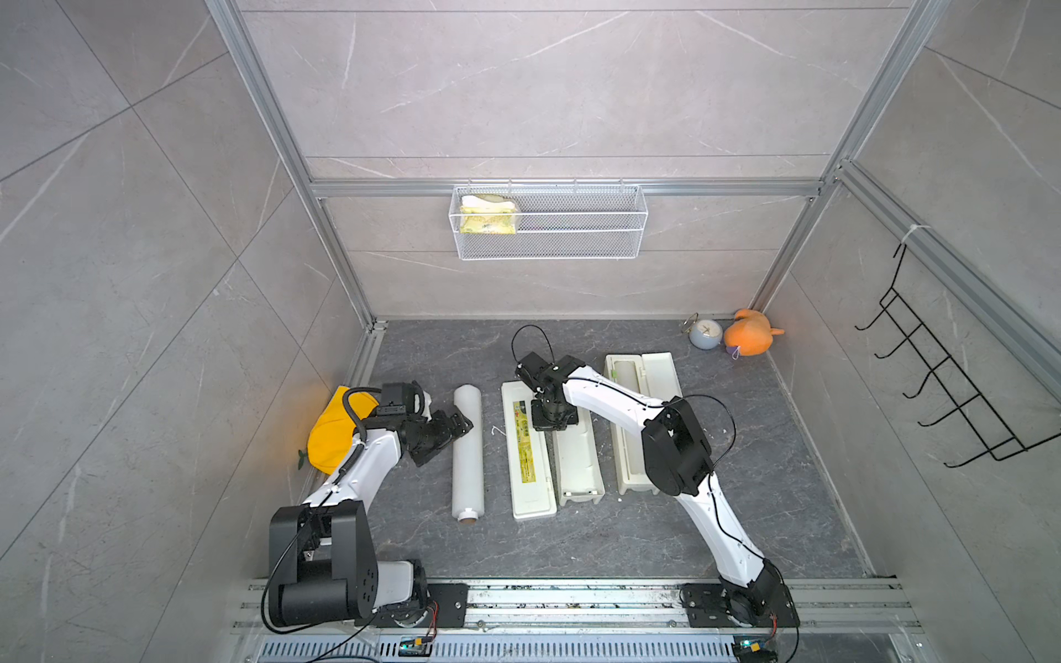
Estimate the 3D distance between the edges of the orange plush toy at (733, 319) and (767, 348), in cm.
11.6
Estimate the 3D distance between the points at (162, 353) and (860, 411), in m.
1.29
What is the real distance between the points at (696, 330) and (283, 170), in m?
1.09
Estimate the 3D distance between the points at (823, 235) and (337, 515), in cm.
114.3
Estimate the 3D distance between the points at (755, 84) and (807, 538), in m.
0.92
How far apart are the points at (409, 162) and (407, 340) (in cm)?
49.2
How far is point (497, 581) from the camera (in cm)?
79.0
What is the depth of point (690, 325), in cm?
117.0
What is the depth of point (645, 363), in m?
1.03
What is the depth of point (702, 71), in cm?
77.0
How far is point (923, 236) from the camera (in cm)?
69.4
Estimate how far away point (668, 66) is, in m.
0.76
